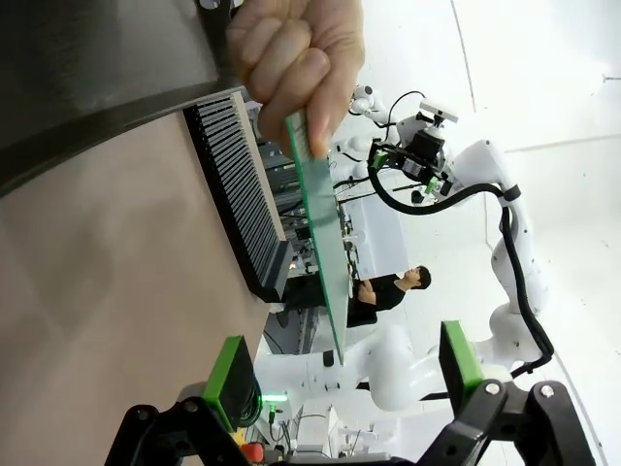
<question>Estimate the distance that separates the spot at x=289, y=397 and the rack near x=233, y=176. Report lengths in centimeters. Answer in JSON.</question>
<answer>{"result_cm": 53.9}</answer>
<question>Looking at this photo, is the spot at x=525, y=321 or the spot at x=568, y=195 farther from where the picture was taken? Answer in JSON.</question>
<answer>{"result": "spot at x=568, y=195"}</answer>
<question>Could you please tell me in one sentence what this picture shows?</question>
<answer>A hand is holding a thin green panel near a black slotted rack on a tan surface, with a white robot arm and a seated person in the background.</answer>
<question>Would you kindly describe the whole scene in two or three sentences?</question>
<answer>The view is turned on its side and shows a hand holding a thin, flat green panel beside a black rack with many narrow slots, which rests on a tan surface. Black gripper fingers with green pads are at the edge of the view. Behind them are white robot arms with black cables, a person in dark clothes sitting down, and a bright white room with assorted equipment.</answer>
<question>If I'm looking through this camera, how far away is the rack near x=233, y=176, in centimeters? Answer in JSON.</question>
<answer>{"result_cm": 57.2}</answer>
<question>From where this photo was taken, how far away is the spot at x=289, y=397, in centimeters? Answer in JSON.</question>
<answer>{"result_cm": 79.0}</answer>
